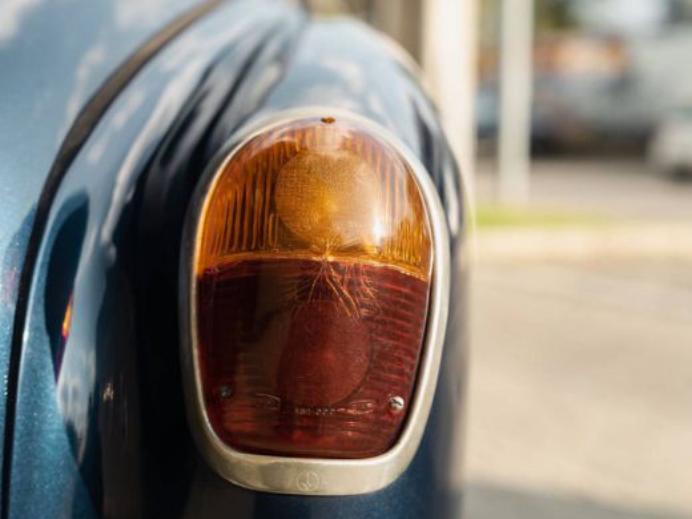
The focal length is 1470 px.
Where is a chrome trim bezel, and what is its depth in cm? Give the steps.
Location: (427, 366)
Edge pixels: (310, 494), (321, 108)
Size in pixels = sqrt((321 - 310)**2 + (494 - 108)**2) = 386 px
Real size ~ 17.0 cm
Depth = focal length * real size / size in pixels = 1470 * 17.0 / 386 = 64.7 cm
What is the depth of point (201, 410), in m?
0.65
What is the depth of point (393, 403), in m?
0.65
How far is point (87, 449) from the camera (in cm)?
65.6
